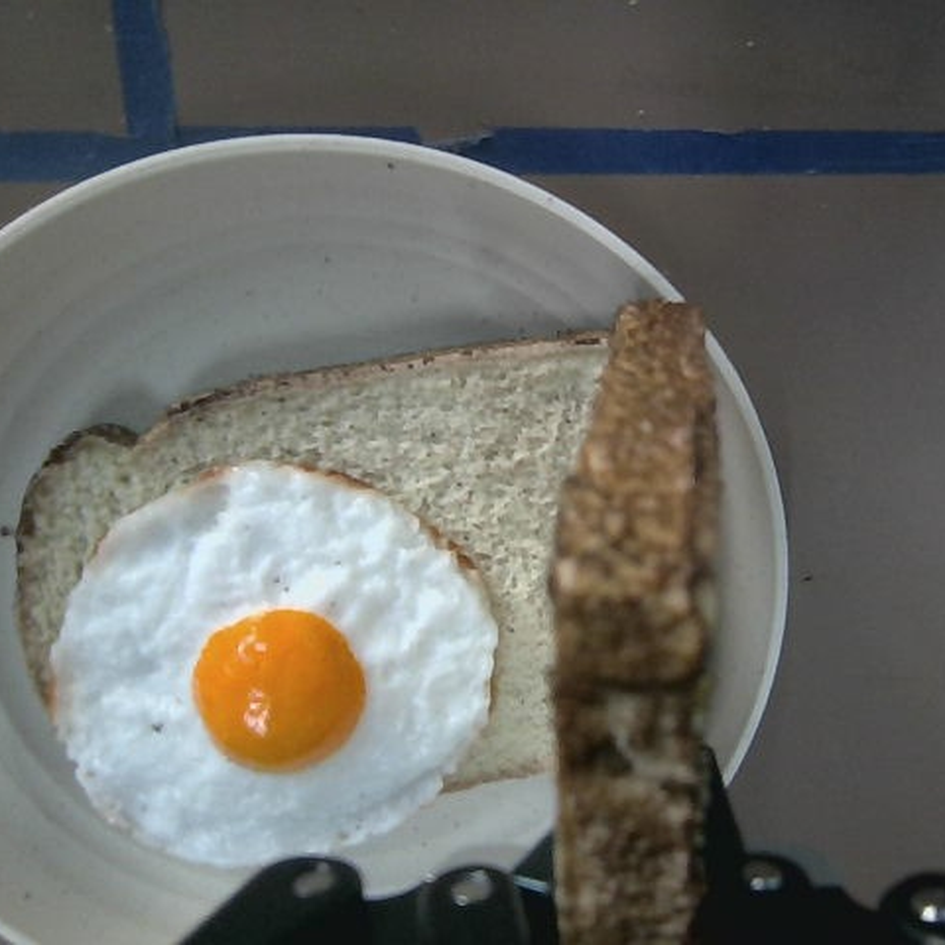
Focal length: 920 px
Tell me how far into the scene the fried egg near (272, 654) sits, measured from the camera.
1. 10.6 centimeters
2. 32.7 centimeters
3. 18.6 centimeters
3
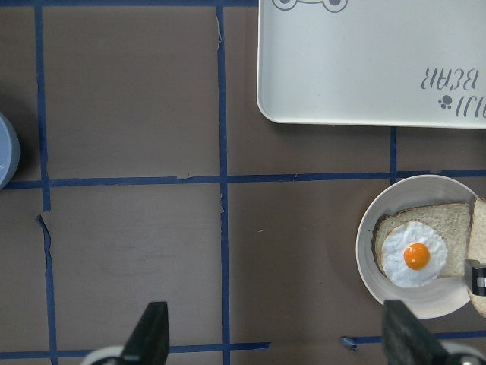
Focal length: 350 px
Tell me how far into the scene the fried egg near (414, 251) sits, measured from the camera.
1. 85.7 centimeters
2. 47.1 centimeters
2
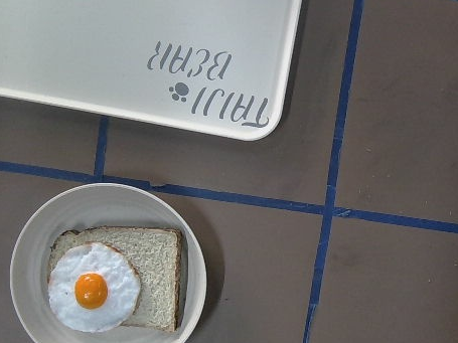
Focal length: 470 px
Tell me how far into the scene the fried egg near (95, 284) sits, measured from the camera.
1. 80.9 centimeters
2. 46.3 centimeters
2
